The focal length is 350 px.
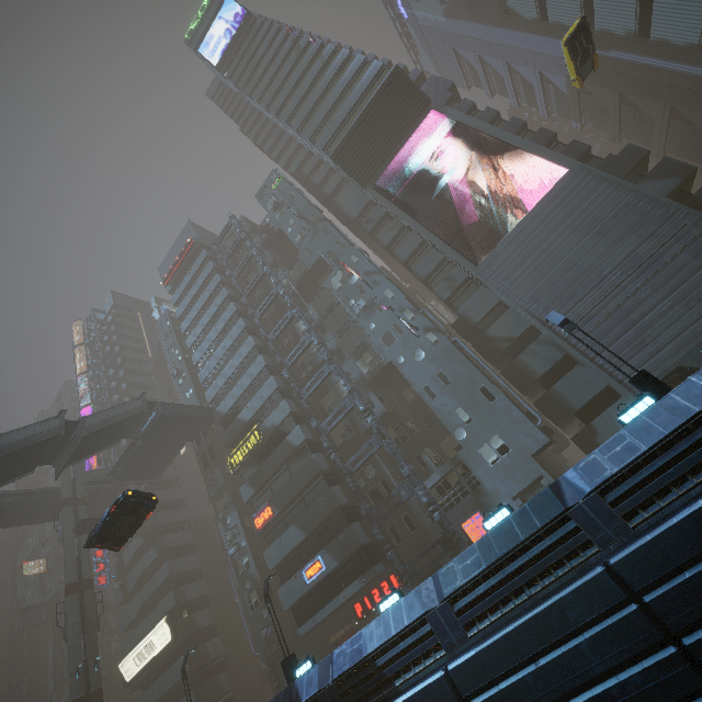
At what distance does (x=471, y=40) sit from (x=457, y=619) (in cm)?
7136

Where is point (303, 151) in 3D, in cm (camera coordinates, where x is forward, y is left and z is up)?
(4612, 627, 2616)

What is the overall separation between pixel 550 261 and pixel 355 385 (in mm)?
17404

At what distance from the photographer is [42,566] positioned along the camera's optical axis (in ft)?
191

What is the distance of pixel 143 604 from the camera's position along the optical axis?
4047 cm

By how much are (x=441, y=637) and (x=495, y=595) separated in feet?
8.08

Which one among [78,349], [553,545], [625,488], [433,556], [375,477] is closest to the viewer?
[625,488]

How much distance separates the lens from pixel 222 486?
3591cm

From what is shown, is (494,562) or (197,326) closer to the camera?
(494,562)

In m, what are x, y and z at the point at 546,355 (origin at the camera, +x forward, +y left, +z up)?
(24.00, -13.39, -0.34)

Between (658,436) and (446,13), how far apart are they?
68.1 metres

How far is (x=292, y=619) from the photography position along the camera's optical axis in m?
29.4

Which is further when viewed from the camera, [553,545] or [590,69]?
[590,69]

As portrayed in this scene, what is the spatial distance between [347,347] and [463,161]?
27.3 metres

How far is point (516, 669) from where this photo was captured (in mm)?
10109

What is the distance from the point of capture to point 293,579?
2655 cm

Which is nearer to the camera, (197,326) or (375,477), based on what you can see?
(375,477)

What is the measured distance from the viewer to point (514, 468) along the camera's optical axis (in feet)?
73.0

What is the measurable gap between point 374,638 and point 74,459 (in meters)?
29.0

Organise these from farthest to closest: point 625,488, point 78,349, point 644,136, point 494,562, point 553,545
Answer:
1. point 78,349
2. point 644,136
3. point 494,562
4. point 553,545
5. point 625,488

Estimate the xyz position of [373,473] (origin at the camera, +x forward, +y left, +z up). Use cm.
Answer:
(2791, -179, -972)

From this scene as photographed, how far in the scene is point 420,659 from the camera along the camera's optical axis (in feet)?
39.4

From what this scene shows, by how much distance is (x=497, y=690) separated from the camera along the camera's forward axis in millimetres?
10086
